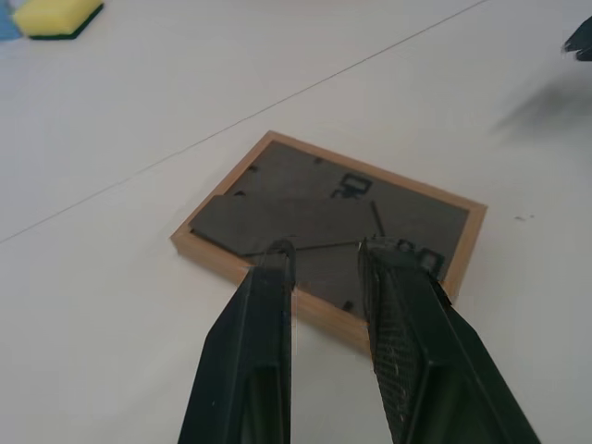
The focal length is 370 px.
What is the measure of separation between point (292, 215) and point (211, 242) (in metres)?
0.051

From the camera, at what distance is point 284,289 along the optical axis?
0.075m

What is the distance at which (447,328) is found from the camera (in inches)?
2.49

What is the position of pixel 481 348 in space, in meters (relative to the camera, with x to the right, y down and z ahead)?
(0.032, 0.021, 0.062)

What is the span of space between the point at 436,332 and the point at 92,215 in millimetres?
270

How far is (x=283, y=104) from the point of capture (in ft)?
1.088

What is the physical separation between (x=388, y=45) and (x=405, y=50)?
0.80 inches

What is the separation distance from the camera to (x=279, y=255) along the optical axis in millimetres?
87

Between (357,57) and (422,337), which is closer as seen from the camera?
(422,337)

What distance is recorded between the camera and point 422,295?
6.9 centimetres

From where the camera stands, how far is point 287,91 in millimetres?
344

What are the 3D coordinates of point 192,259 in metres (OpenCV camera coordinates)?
(-0.065, 0.022, 0.231)

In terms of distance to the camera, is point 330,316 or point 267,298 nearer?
point 267,298

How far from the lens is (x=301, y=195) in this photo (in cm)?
23.4

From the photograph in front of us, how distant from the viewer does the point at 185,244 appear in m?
0.216

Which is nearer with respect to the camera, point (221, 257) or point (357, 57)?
point (221, 257)

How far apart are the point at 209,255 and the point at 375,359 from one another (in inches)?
5.70

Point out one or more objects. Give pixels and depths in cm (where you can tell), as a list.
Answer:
- yellow sponge (55, 15): 42.4 cm
- pale tabletop (140, 351)
